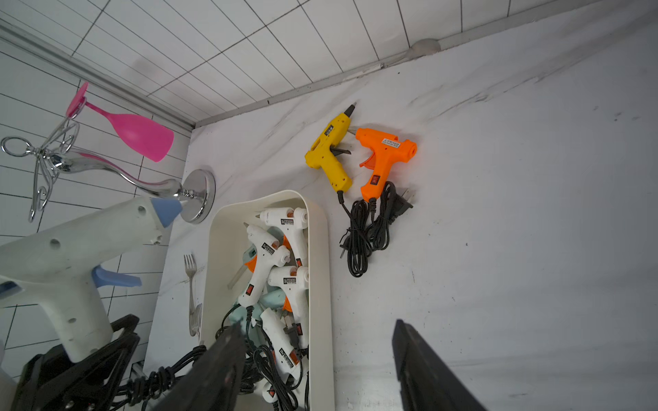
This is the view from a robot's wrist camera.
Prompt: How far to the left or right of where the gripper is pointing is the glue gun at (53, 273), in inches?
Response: left: 10.6in

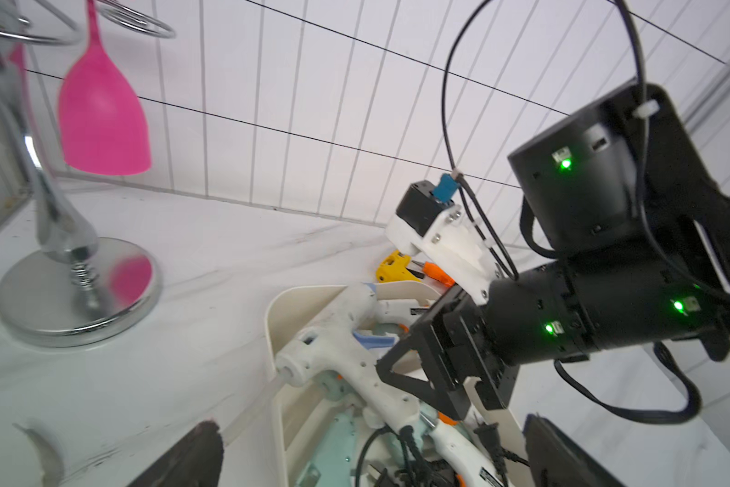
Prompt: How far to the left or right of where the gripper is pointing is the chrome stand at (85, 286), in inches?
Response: left: 12.6in

